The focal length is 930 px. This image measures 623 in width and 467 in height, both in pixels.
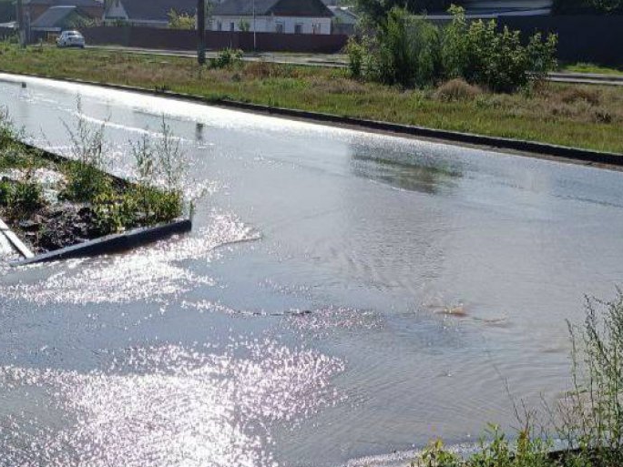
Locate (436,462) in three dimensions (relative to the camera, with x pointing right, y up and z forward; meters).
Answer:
(0.55, -1.01, 4.14)

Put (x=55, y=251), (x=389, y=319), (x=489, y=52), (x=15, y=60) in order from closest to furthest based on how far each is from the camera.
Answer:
(x=389, y=319) → (x=55, y=251) → (x=489, y=52) → (x=15, y=60)

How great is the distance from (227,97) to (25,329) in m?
18.9

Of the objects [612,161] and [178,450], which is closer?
[178,450]

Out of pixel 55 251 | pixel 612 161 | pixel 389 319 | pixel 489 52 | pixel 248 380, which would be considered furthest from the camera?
pixel 489 52

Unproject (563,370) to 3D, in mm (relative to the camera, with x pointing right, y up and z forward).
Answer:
(1543, -843, 5833)

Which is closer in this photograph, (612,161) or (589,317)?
(589,317)

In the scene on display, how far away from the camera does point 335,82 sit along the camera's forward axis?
28605 millimetres

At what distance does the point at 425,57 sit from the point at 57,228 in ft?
62.8

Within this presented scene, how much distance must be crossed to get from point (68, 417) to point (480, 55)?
21741 mm

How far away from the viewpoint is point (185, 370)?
18.1 ft

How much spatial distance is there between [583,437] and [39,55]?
55.6 m

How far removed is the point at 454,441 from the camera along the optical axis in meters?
4.72

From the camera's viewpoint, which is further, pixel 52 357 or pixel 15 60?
pixel 15 60

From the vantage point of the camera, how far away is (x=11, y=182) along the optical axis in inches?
412

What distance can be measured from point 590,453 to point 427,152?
11640 millimetres

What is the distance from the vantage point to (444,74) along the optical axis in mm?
26259

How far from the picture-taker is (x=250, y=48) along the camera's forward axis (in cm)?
6428

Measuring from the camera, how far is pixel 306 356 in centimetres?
583

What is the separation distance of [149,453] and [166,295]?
276 cm

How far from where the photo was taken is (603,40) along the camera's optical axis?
141 ft

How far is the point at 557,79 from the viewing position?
33100 millimetres

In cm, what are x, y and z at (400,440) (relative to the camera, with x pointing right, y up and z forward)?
(44, -104, 472)
